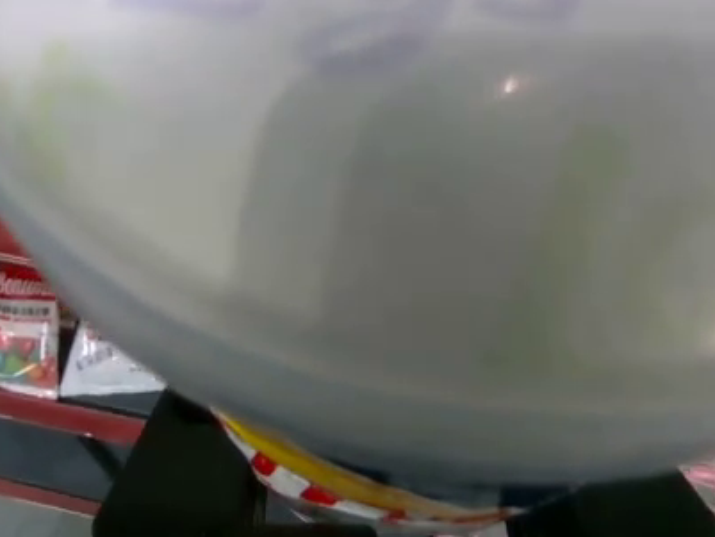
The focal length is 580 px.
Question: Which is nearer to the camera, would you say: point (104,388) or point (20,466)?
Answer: Point (104,388).

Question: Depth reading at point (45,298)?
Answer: About 73 centimeters.

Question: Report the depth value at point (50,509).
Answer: About 108 centimeters.

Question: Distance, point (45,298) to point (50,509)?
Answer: About 57 centimeters.

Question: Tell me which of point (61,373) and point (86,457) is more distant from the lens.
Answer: Point (86,457).

